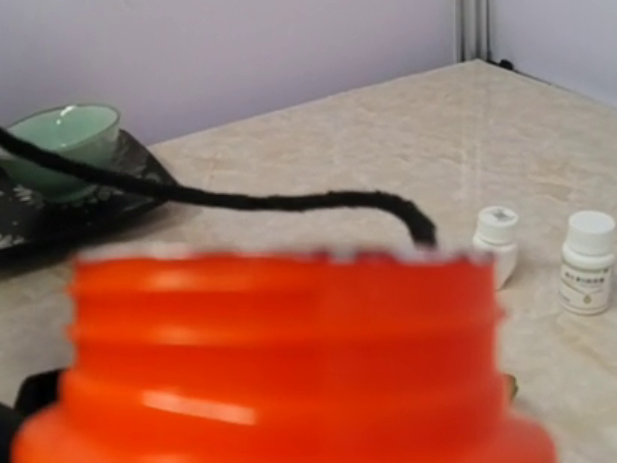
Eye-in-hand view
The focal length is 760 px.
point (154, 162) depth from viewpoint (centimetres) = 68
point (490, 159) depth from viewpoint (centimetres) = 69
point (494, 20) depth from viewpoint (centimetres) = 97
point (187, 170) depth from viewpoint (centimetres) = 72
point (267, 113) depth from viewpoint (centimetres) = 84
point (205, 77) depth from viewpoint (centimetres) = 84
